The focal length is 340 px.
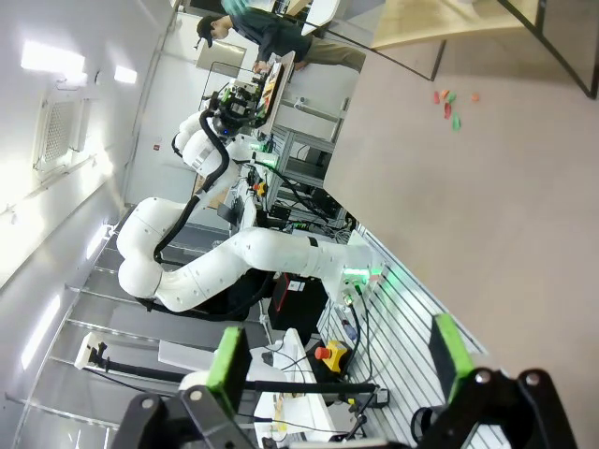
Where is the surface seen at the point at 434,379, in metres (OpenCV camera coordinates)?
(0.297, 0.305, 0.624)

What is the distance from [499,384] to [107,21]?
357.7 centimetres

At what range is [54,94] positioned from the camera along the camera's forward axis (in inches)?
77.89

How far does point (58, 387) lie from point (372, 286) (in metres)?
2.886

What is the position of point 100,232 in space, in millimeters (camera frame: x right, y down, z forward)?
(-2781, -14, 4400)

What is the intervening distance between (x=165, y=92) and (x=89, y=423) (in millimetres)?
4824

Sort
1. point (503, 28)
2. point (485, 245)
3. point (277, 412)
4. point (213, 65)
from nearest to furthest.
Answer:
point (503, 28) < point (485, 245) < point (277, 412) < point (213, 65)

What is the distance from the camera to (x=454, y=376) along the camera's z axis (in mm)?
95

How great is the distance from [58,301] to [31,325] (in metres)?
0.706

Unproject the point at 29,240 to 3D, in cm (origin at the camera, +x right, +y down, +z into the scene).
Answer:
(-205.3, 5.8, 209.5)

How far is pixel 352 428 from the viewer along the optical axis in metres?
0.826

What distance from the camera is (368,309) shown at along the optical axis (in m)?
0.921

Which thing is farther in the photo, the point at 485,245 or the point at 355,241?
the point at 355,241

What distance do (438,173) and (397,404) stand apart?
0.532 metres

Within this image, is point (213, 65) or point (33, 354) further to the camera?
point (213, 65)

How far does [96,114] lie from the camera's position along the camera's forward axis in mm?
3060

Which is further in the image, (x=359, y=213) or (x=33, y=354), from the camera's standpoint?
(x=33, y=354)

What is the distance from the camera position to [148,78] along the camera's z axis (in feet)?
15.385

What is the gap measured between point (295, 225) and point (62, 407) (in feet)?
8.198

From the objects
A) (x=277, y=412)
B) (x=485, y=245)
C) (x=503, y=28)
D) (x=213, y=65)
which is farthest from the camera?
(x=213, y=65)

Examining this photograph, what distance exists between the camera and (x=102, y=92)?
3.021 meters

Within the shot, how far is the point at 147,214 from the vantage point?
83.0 cm

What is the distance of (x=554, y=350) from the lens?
0.301 metres
